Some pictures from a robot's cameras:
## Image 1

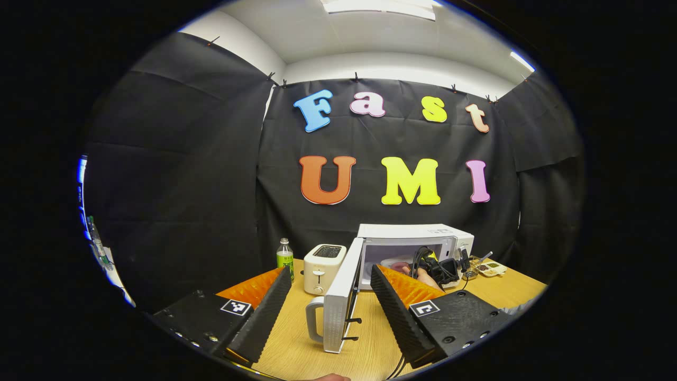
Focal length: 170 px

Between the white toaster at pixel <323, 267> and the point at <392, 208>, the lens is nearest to the white toaster at pixel <323, 267>.
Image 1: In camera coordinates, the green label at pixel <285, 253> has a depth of 535 mm.
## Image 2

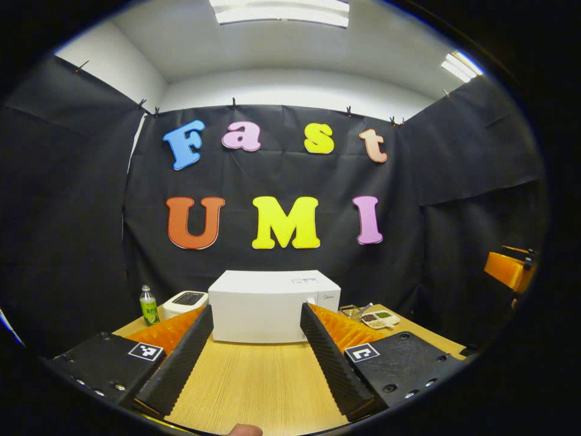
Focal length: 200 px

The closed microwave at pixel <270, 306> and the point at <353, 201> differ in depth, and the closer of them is the closed microwave at pixel <270, 306>.
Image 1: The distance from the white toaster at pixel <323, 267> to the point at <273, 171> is 700 mm.
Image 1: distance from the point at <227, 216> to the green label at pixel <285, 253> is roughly 443 mm
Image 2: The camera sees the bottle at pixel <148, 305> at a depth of 460 mm.
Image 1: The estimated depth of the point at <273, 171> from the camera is 934 mm.
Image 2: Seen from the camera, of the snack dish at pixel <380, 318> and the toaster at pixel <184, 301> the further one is the snack dish.
